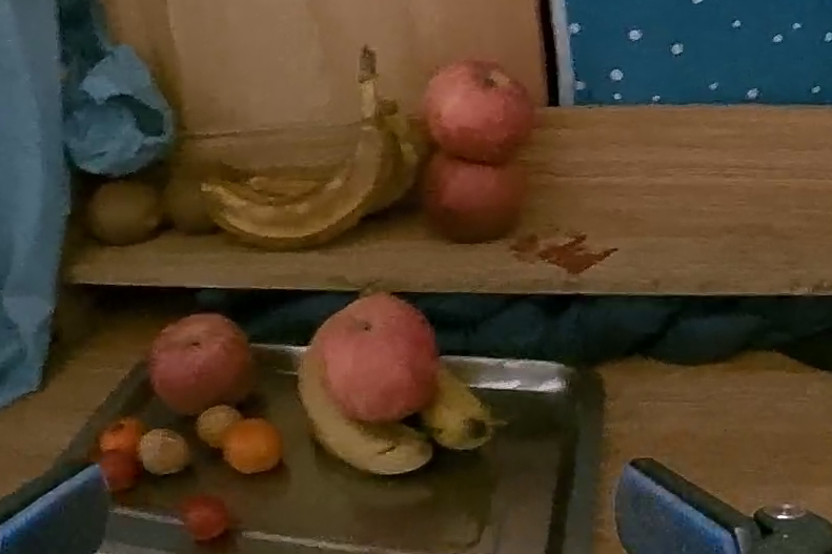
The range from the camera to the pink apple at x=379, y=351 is 400 millimeters.
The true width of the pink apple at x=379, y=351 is 60 millimeters.
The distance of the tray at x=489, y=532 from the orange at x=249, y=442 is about 144 millimeters.
